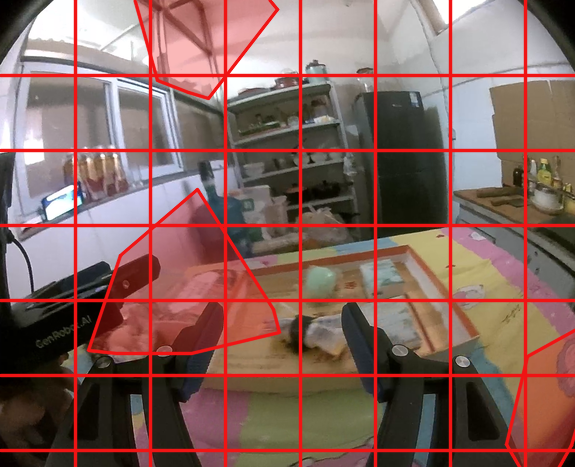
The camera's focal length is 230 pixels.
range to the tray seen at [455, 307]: 195 millimetres
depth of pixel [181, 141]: 1185 millimetres
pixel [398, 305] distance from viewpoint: 224 millimetres
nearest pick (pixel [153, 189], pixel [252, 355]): pixel [252, 355]
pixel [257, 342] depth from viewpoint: 259 millimetres
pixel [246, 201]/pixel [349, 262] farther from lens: pixel [246, 201]
